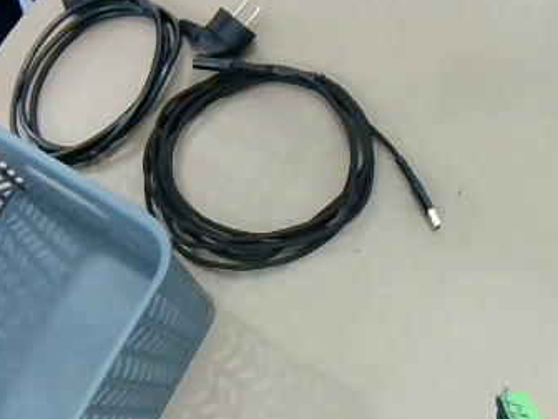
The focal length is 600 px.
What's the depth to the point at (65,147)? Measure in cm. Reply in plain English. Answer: By my estimate, the point at (65,147) is 46.1 centimeters from the camera.
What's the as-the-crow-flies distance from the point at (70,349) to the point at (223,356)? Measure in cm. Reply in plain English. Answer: The straight-line distance between the point at (70,349) and the point at (223,356) is 11.4 centimeters.
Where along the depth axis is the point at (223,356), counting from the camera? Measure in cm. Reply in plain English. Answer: The camera's distance to the point at (223,356) comes out to 39.5 centimeters.
